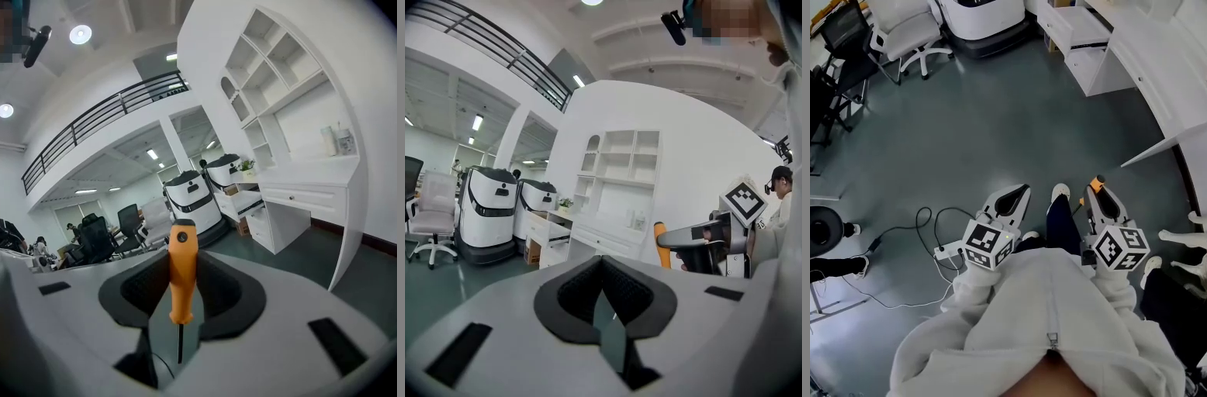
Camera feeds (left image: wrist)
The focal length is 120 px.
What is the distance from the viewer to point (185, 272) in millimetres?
96

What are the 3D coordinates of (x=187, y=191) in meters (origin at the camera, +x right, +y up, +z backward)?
(-0.145, 0.096, -1.512)

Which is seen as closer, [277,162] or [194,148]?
[277,162]

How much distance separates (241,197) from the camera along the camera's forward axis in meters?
1.187

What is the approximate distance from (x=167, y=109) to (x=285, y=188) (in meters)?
2.549

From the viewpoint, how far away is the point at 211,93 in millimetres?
1599

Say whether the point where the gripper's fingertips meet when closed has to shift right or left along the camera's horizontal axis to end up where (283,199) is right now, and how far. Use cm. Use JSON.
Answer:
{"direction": "right", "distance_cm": 56.6}

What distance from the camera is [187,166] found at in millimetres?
2273

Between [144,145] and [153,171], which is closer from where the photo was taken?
[144,145]

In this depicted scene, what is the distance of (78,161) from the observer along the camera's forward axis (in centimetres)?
176.0

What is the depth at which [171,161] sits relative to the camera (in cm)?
522.3

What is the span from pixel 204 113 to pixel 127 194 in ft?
16.200

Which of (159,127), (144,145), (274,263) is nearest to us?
(274,263)

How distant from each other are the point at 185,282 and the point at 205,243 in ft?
5.172

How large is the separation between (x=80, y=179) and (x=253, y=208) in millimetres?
5060

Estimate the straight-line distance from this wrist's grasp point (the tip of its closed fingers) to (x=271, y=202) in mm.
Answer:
1008

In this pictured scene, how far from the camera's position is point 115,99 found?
187.1cm

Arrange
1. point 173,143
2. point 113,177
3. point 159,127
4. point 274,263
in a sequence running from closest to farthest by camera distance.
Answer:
point 274,263 → point 173,143 → point 159,127 → point 113,177

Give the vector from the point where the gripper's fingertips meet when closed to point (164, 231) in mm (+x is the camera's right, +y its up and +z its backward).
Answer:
(-473, -442, -1543)

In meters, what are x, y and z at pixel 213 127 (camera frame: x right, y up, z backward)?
(0.341, 1.484, -2.207)

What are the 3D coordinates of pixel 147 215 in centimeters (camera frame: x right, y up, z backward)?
(-87.5, -29.4, -189.4)

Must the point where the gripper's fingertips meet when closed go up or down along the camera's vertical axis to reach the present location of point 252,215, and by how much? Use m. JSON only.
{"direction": "down", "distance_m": 0.119}

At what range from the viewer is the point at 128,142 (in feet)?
8.726

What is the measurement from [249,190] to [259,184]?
1.425ft

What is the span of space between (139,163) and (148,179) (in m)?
0.967

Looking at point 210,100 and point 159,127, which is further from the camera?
point 159,127

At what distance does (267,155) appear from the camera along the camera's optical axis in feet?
4.117
